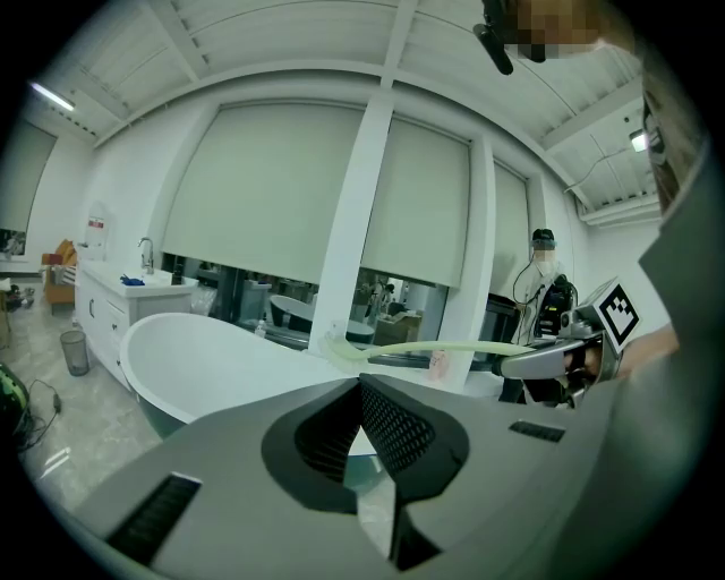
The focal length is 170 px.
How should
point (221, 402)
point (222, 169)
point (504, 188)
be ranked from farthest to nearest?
point (504, 188), point (222, 169), point (221, 402)

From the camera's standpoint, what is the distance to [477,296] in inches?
39.41

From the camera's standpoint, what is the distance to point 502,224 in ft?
3.992

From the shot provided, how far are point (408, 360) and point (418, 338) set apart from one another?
0.336m

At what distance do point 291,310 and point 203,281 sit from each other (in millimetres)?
836

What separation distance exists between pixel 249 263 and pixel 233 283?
0.335m

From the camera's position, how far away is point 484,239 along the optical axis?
1.005m

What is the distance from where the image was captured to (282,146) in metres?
1.003

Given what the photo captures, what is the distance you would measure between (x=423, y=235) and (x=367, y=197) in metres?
0.466

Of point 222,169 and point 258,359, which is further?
point 222,169

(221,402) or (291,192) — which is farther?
(291,192)

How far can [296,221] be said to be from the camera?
3.413 ft

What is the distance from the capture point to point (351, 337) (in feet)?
5.315

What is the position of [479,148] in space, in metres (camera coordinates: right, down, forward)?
(1.009, -1.208, 1.043)

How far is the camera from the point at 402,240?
44.19 inches

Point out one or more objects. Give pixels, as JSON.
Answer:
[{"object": "brush", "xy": [452, 347]}, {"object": "tub", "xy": [192, 363]}]

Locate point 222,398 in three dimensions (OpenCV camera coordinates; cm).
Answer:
(-72.5, 56.6, 65.4)

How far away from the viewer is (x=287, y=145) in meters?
1.007
